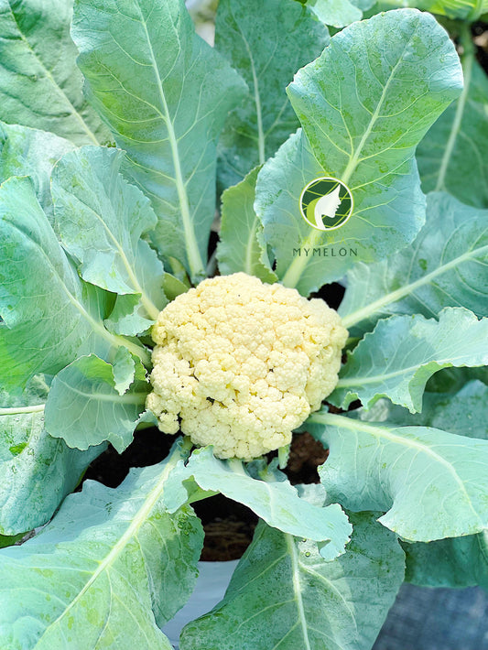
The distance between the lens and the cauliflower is 69.8 cm.
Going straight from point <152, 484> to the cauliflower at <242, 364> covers 10.2 cm.
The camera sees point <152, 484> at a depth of 67.9 cm.
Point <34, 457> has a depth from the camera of 66.2 cm.
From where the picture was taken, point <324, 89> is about 65.1 cm away.
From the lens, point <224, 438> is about 69.6 cm away.
